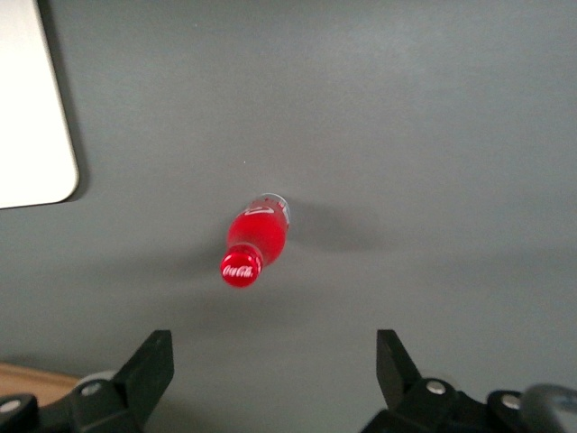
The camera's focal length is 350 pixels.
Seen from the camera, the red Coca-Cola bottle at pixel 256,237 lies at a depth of 25.1 cm.
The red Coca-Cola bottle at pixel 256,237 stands 19.0 cm high.
